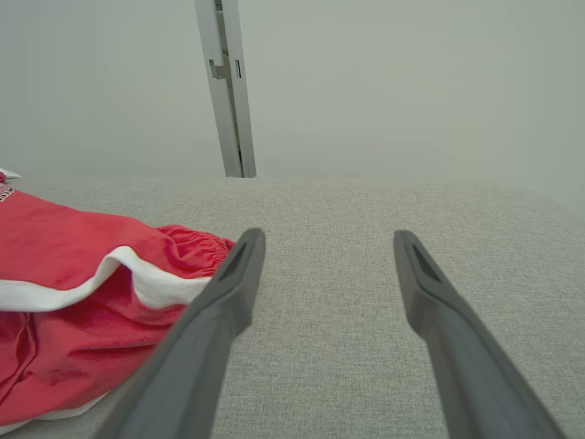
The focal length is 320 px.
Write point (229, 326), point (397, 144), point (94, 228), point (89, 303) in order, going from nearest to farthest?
point (229, 326)
point (89, 303)
point (94, 228)
point (397, 144)

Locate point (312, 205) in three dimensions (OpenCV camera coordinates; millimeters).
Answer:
(25, -17, 393)

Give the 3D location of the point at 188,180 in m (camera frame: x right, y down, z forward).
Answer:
(-0.153, -0.058, 0.489)

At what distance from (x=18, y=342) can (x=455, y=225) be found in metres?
0.386

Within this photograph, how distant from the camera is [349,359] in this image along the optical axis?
0.715ft

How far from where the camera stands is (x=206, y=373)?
0.066 meters

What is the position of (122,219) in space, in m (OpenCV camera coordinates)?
(-0.133, 0.000, 0.263)

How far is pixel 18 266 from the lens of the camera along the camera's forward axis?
0.216 meters

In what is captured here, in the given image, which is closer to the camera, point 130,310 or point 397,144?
point 130,310

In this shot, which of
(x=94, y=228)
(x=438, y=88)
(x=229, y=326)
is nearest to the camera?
(x=229, y=326)

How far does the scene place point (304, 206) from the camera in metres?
0.390

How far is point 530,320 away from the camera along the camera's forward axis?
23.5cm

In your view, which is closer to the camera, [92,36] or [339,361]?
[339,361]

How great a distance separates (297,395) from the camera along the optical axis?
20.1 centimetres

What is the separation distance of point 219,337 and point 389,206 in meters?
0.344

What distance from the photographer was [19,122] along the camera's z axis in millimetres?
783

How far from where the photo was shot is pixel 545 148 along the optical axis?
706 mm

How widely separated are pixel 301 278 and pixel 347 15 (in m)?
0.566

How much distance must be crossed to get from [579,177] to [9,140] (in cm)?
140.6

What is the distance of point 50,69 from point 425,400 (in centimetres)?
91.0

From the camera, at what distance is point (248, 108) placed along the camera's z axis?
0.720 m

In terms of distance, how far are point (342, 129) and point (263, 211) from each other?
1.390ft
